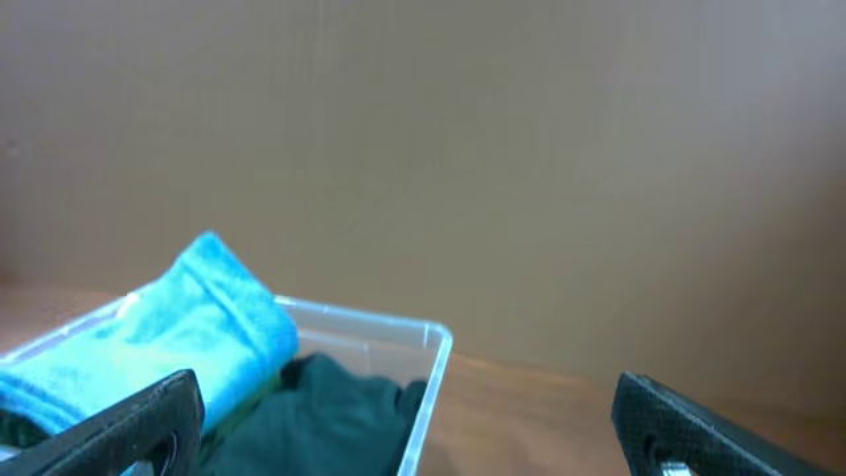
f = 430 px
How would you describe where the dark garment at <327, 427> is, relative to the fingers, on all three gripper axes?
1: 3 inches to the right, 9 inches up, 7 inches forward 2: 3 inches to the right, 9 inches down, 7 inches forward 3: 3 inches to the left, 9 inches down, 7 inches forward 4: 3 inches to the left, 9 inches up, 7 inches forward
3: 3 inches to the left, 9 inches down, 7 inches forward
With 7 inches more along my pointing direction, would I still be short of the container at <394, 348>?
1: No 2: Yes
2: Yes
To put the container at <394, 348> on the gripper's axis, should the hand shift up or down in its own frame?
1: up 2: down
2: down
